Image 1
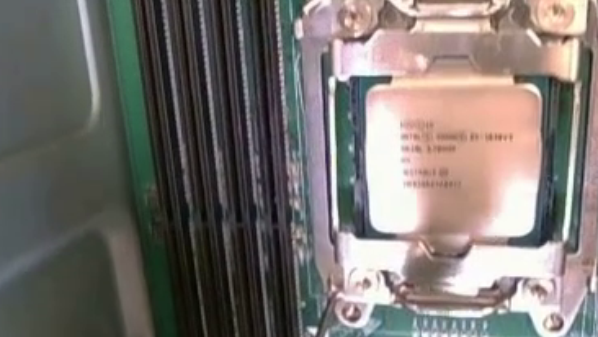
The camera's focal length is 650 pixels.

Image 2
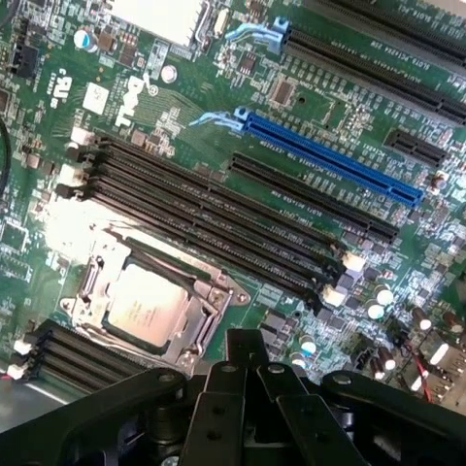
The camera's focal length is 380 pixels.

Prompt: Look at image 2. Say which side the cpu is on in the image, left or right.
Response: Left.

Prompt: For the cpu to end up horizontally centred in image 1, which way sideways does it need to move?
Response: Left.

